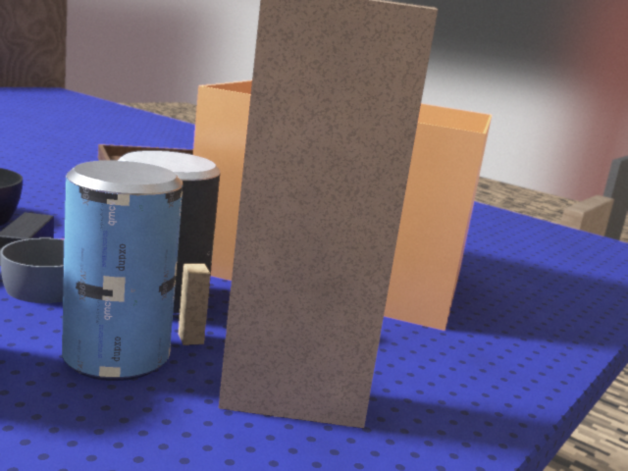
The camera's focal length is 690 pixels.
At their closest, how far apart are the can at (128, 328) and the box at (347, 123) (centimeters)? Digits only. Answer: 4
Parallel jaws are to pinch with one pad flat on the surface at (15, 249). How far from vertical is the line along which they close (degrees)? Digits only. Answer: 88
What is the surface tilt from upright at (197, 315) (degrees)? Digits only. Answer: 0
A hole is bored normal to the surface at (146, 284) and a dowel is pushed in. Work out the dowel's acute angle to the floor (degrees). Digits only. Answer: 0
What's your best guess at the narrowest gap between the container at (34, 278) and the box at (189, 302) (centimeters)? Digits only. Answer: 9
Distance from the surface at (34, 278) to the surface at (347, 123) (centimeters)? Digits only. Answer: 27
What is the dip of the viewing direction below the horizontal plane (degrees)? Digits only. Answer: 17
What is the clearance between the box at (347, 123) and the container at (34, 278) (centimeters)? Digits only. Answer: 15
